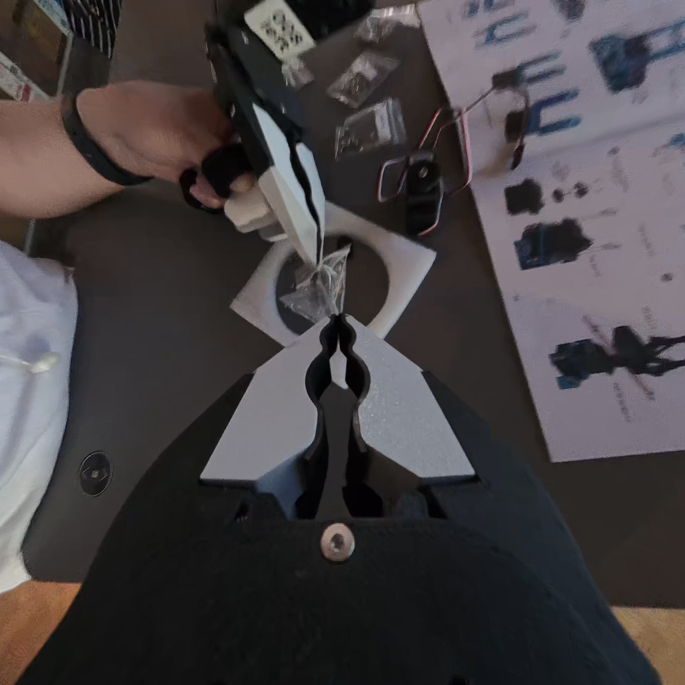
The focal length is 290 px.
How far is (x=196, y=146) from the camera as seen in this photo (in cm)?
20.1

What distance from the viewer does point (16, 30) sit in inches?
82.13

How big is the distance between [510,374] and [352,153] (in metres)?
0.224

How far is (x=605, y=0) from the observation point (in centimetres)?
22.7

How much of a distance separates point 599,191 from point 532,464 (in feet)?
0.627

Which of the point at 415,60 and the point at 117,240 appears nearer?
the point at 415,60

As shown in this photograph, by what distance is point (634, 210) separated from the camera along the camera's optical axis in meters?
0.192

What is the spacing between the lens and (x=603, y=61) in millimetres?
209

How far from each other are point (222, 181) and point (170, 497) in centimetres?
19.8

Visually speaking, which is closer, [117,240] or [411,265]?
[411,265]

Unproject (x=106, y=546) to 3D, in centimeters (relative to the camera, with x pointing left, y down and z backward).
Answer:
(4.4, 3.8, -5.3)

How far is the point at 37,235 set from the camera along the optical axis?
193.8cm

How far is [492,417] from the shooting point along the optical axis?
0.607 ft

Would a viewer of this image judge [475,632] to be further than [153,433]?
No

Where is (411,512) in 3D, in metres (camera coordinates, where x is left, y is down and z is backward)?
(-0.014, 0.034, -0.058)

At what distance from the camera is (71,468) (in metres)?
0.243

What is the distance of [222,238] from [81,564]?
28.5 centimetres

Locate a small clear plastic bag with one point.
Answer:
(320,285)
